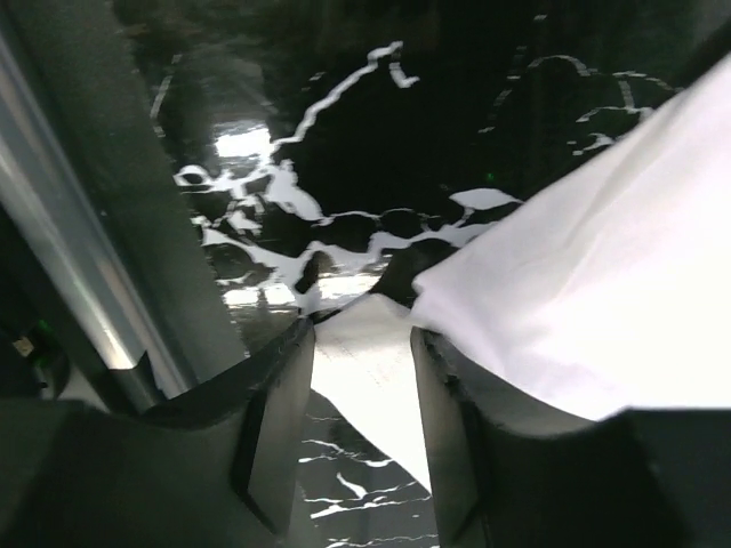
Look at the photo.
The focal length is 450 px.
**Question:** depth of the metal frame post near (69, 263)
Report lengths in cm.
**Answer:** 13.6 centimetres

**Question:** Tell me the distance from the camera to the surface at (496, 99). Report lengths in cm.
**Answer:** 11.0 centimetres

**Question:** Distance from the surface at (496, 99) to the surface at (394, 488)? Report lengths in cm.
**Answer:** 17.5 centimetres

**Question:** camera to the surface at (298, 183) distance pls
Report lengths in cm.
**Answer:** 12.3 centimetres

